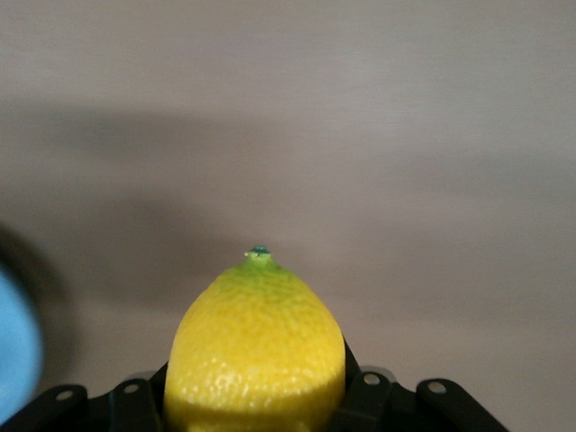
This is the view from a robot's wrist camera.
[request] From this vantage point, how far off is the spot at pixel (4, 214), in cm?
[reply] 24.4
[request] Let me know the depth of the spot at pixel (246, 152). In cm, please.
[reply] 24.6
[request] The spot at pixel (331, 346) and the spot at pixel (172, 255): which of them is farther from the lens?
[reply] spot at pixel (172, 255)
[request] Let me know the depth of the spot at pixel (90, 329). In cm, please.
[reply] 27.7
